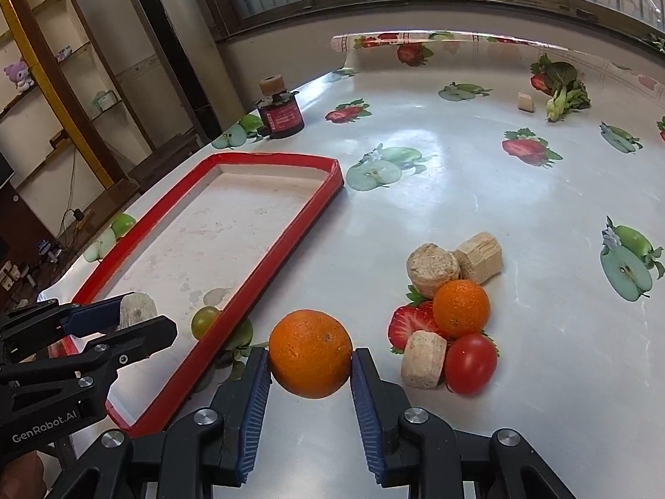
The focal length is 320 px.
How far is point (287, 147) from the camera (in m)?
0.414
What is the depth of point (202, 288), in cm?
27.6
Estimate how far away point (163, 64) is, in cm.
150.6
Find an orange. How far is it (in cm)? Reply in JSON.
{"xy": [309, 346], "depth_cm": 11.2}
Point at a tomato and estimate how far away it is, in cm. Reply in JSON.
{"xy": [469, 365], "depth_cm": 14.8}
